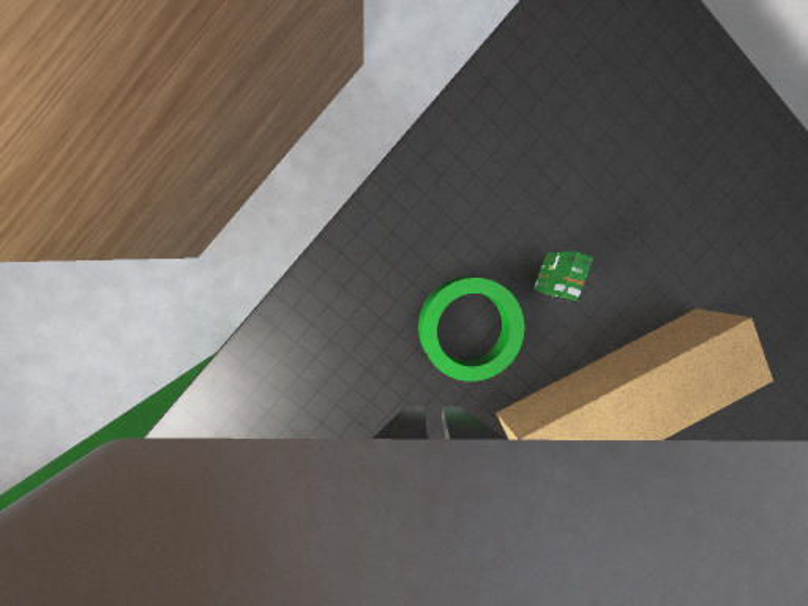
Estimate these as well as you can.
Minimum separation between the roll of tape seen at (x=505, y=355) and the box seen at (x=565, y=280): 1.1 inches
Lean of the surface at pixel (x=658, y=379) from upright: 89 deg
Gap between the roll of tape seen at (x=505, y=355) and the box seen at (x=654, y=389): 2.0 inches
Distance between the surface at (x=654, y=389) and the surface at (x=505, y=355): 5.6 inches
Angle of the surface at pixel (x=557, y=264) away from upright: 0 deg
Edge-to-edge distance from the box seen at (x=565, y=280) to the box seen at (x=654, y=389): 3.7 inches
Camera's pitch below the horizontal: 81 deg
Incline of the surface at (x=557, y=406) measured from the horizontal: 90 deg
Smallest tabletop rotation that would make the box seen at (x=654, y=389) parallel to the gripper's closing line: 26 deg
